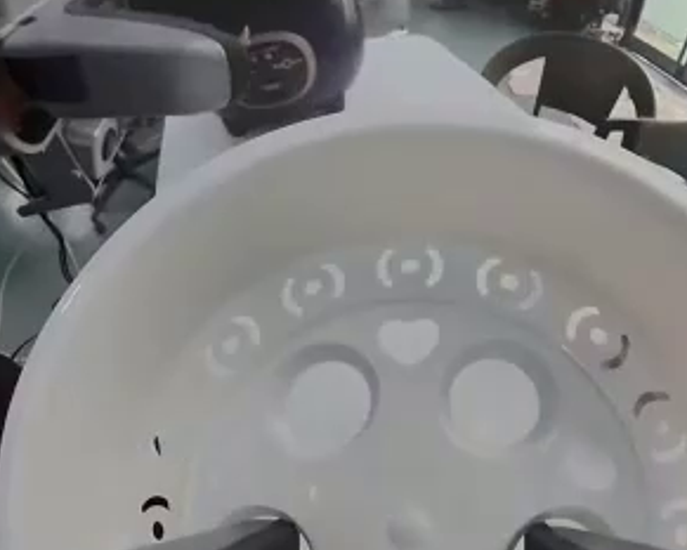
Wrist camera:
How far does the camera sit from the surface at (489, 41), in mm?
The surface at (489, 41) has a depth from the camera of 3114mm.

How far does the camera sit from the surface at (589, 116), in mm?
The surface at (589, 116) has a depth from the camera of 1159mm.

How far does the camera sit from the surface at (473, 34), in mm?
The surface at (473, 34) has a depth from the camera of 3280mm.

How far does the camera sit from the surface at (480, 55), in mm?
The surface at (480, 55) has a depth from the camera of 2887mm.

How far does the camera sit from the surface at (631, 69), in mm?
The surface at (631, 69) has a depth from the camera of 950mm.

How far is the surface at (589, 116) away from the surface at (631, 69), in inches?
The direct distance between the surface at (589, 116) and the surface at (631, 69) works out to 9.4in.

